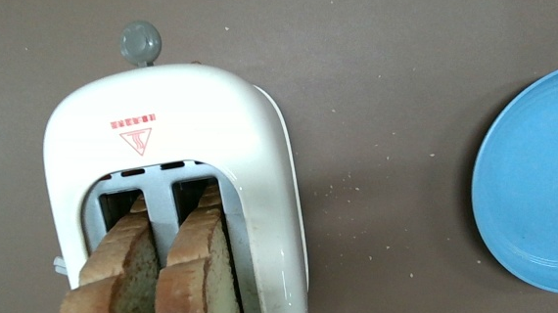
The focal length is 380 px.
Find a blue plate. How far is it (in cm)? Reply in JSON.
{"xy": [535, 196], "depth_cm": 33.3}
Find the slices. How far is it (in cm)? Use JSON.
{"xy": [194, 292], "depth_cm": 14.3}
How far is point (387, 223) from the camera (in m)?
0.354
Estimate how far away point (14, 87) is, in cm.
35.9
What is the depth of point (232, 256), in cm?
20.7
